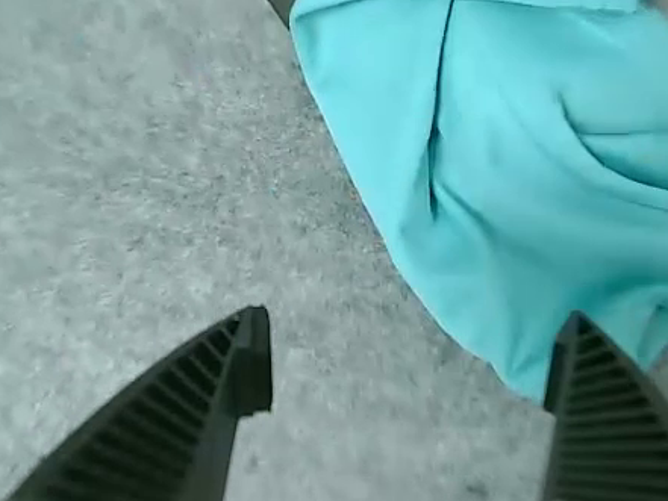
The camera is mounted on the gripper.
depth from camera for the teal shirt @ (512,93)
9.5 inches
How far away from the viewer does the spot at pixel (184,465) sit?
3.7 inches
Find the distance between the spot at pixel (459,453) and the camera.
10.9 inches
Let me know the depth of the spot at pixel (84,354).
11.7 inches
What's the range from the camera to the spot at pixel (153,298)?
11.7 inches
If I'm looking through this camera, how far away is the spot at pixel (379,391)?
11.2 inches
the depth at the spot at pixel (636,136)?
10.0 inches
